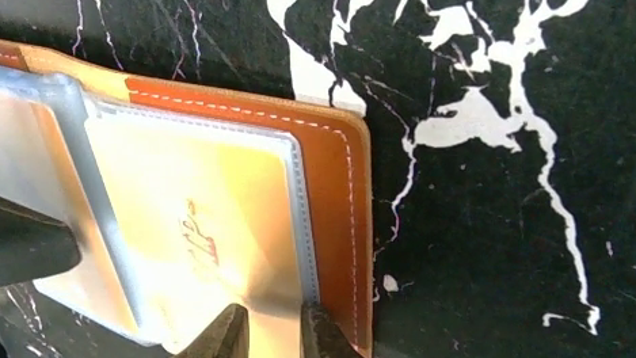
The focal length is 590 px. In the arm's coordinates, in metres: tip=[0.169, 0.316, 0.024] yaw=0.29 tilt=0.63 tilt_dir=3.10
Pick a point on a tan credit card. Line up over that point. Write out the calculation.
Tan credit card: at (202, 179)
Going straight down, the gripper lands at: (277, 310)
Error right in the image ≈ -0.019 m
Error up in the image ≈ 0.033 m
Image right, in the arm's axes = (cos(yaw), sin(yaw)) = (cos(0.29), sin(0.29)) = (0.958, 0.286)
Image up, in the arm's axes = (-sin(yaw), cos(yaw)) = (-0.286, 0.958)
Move = error right · image right + error up · image up = -0.019 · (0.958, 0.286) + 0.033 · (-0.286, 0.958) = (-0.028, 0.026) m
Target = tip + move = (0.169, 0.316) + (-0.028, 0.026) = (0.141, 0.342) m
Length of the move = √((-0.028)² + 0.026²) = 0.038 m
Lined up before the move (within 0.02 m)? 0.038 ≥ 0.02, so no
